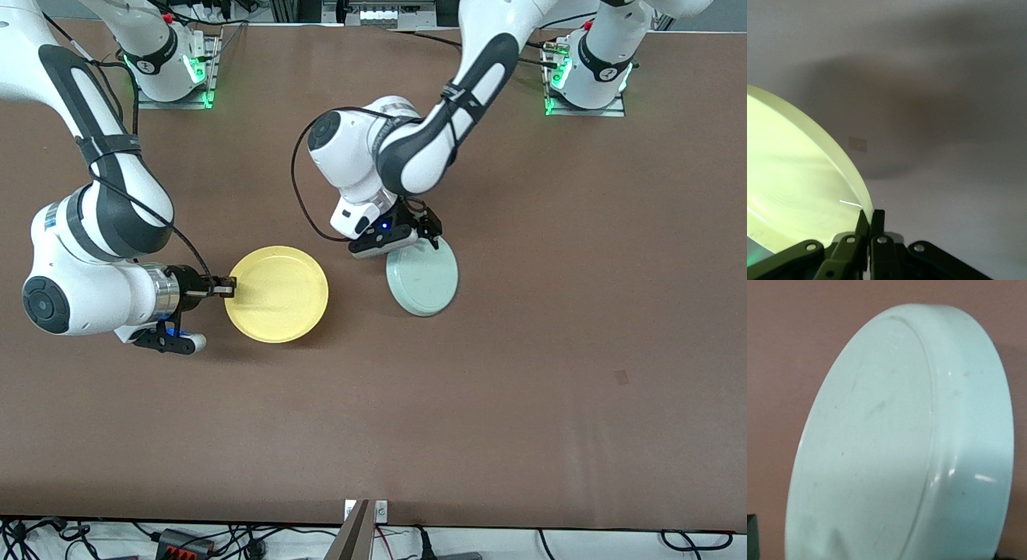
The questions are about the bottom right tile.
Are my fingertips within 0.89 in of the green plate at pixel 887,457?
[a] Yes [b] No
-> b
